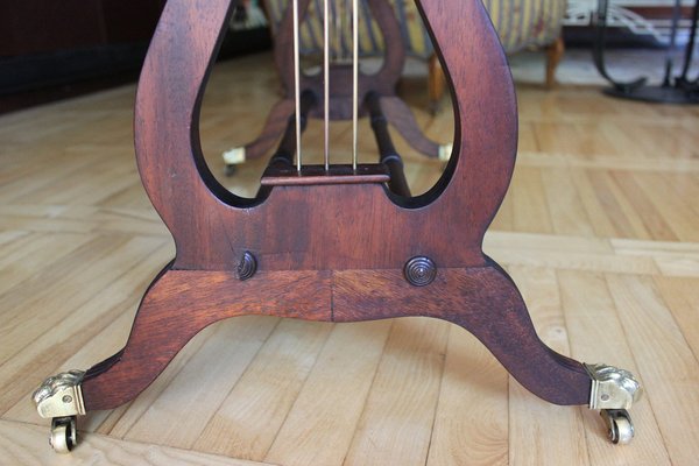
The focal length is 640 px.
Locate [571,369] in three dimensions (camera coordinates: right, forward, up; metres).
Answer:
(0.17, 0.49, -0.10)

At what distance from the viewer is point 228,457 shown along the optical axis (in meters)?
0.48

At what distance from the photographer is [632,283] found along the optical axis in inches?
30.0

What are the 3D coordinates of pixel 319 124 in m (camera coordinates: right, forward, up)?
(-0.08, 1.70, 0.29)

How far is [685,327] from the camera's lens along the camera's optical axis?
653mm

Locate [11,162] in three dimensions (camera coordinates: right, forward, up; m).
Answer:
(-0.71, 1.35, 0.15)

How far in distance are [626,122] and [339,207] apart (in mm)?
1445

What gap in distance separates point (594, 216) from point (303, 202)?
671 mm

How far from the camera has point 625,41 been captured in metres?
3.53

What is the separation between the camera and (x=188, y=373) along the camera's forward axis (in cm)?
59

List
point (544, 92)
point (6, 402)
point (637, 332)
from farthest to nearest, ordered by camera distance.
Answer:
point (544, 92)
point (637, 332)
point (6, 402)

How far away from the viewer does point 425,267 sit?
0.47m

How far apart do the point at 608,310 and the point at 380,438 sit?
334 millimetres

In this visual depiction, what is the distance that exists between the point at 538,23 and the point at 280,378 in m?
1.75

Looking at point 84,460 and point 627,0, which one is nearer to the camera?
point 84,460

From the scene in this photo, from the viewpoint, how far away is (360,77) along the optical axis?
1218 mm

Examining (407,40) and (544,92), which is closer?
(407,40)

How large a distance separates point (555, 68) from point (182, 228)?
79.9 inches

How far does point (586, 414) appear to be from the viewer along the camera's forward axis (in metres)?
0.52

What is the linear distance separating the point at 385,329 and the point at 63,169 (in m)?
0.91

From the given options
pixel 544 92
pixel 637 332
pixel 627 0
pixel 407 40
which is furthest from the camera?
pixel 627 0

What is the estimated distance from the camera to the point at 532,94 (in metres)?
2.16

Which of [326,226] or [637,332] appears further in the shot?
[637,332]
